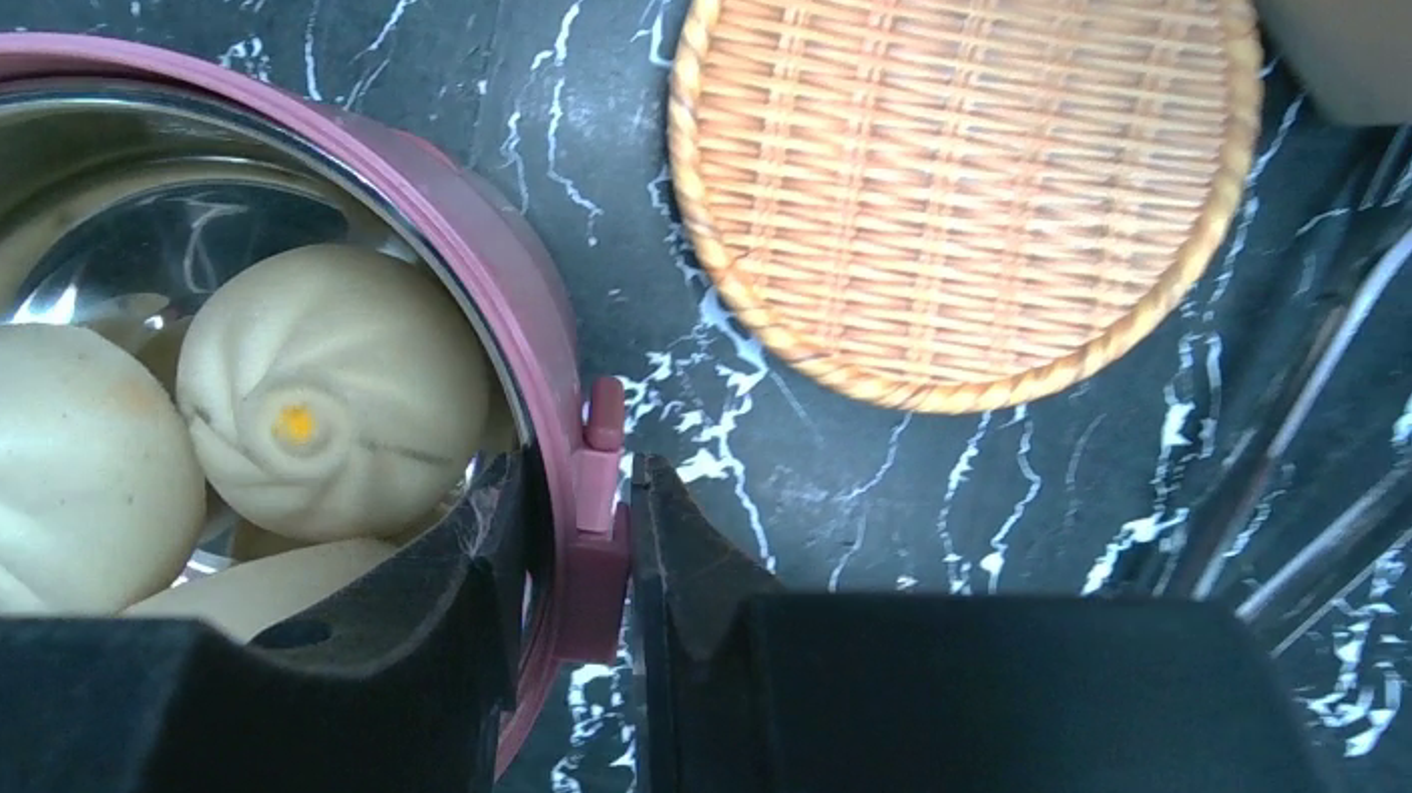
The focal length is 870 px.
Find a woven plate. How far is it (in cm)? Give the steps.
Pixel: (965, 111)
Edges: (669, 146), (1252, 146)
Apparent size = 1252 - 669 = 583 px
Real size ≈ 17.7 cm
Distance = focal length · real size / apparent size = 870 · 17.7 / 583 = 26.4 cm
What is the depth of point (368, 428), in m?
0.152
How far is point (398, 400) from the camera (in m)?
0.154
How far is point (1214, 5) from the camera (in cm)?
25.6
